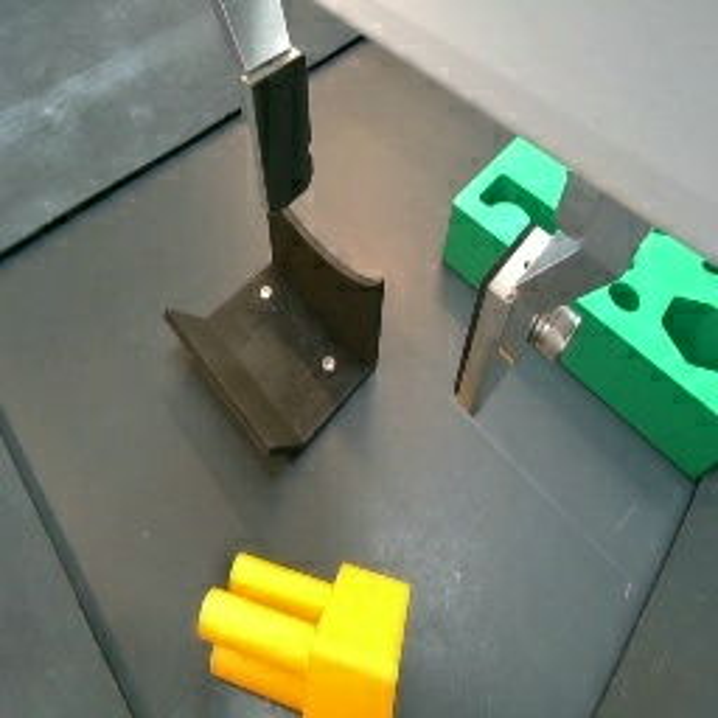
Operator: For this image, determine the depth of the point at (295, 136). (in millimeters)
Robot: 158 mm.
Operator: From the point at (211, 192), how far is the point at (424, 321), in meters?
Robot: 0.233 m.
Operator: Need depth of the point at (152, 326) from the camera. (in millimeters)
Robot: 357 mm.
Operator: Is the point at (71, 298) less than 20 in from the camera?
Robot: Yes.
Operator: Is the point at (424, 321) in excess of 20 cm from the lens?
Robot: Yes.
